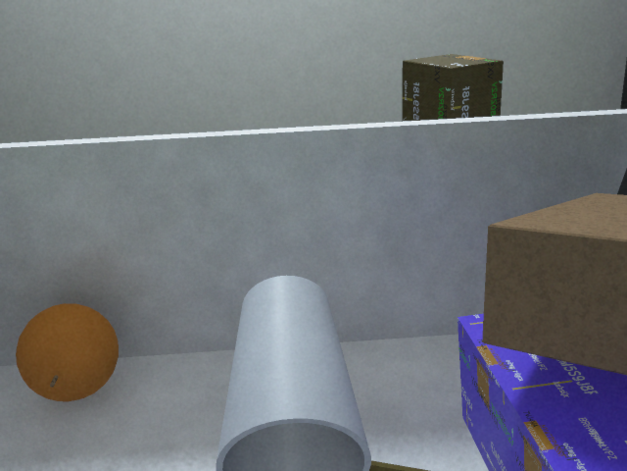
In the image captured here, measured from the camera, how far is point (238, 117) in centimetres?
281.1

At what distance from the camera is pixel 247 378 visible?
32.6 cm

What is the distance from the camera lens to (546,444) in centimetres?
26.5

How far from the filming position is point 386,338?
1.781 feet

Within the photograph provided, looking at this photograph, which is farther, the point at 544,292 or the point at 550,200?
the point at 550,200

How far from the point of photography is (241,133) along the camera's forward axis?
47.9cm

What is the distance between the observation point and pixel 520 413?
286mm

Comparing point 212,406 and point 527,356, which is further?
point 212,406

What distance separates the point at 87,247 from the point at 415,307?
24.6 centimetres

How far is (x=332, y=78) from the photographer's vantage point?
273.7cm

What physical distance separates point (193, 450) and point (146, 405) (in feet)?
0.206

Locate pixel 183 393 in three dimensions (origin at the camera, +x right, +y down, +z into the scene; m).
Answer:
(-0.090, 0.110, 0.485)

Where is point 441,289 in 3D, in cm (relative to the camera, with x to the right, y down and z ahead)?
(9.7, 4.1, 53.1)

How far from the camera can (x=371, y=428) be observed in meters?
0.442

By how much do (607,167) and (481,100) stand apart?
6.75 inches

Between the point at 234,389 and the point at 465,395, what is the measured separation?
0.429 feet

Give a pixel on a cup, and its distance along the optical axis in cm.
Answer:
[290,387], 31.1 cm

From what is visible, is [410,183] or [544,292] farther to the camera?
[410,183]
